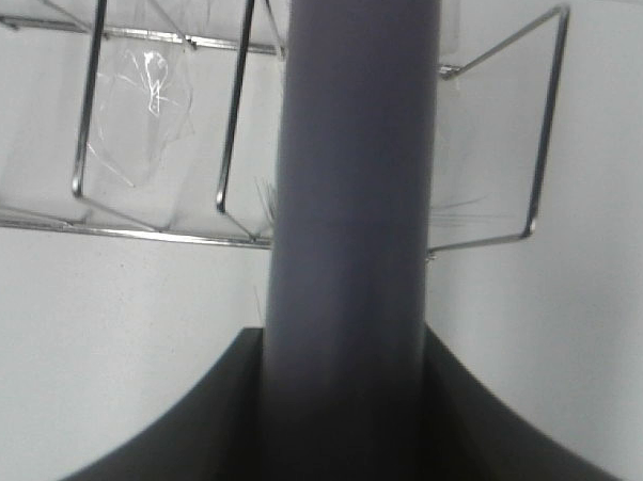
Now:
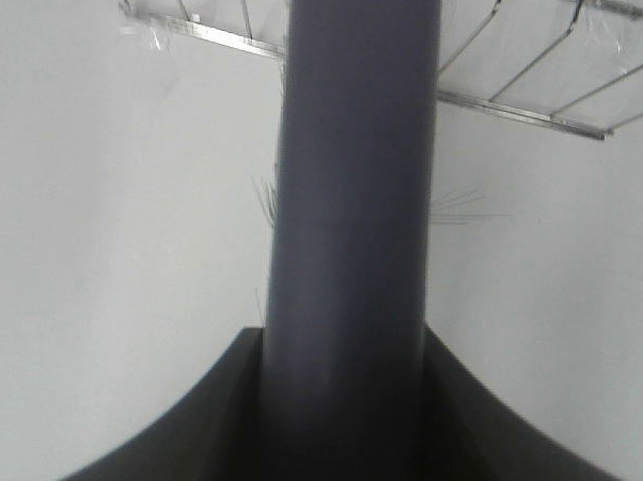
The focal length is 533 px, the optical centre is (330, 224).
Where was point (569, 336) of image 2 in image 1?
out of view
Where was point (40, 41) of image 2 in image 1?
out of view
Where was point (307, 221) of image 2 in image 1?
moved
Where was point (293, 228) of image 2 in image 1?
moved
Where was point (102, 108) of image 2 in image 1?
out of view
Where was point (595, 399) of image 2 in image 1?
out of view
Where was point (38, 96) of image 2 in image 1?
out of view
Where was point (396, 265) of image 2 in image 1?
moved
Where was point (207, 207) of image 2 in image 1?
out of view
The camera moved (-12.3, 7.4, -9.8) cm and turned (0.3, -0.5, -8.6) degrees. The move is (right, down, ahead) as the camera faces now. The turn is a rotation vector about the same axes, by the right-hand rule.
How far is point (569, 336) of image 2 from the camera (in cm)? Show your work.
Match in image 1: out of view, so can't triangulate
Depth by eye ≈ 33.4 cm
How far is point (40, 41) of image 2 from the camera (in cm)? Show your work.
Match in image 1: out of view, so can't triangulate
Depth by eye ≈ 31.8 cm
